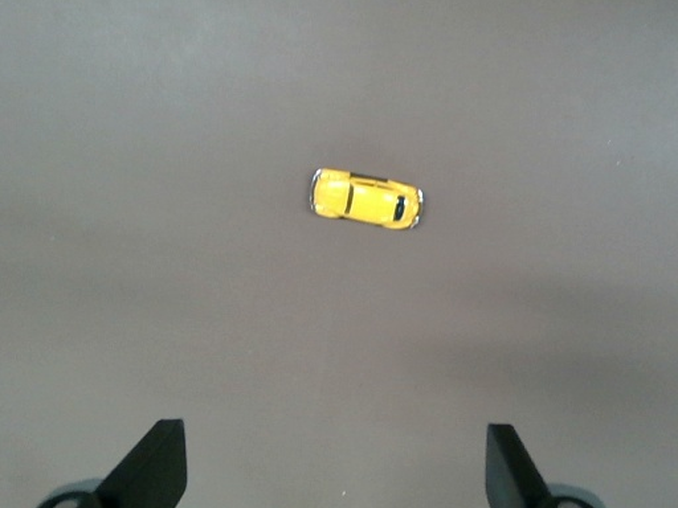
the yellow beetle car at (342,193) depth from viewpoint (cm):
49.9
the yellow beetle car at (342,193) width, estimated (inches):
1.7
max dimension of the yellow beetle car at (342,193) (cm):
10.9
